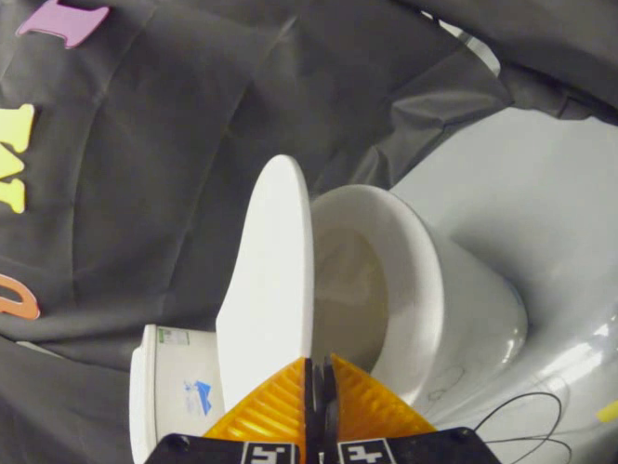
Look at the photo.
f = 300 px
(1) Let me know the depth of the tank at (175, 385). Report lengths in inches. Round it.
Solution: 17 in from the camera.
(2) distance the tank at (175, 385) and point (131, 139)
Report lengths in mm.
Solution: Around 744 mm.
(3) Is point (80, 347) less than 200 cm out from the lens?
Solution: yes
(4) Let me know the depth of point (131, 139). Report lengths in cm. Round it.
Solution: Around 72 cm.
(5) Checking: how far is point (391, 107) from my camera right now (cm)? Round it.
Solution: Around 88 cm.
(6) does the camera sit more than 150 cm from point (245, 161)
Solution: no
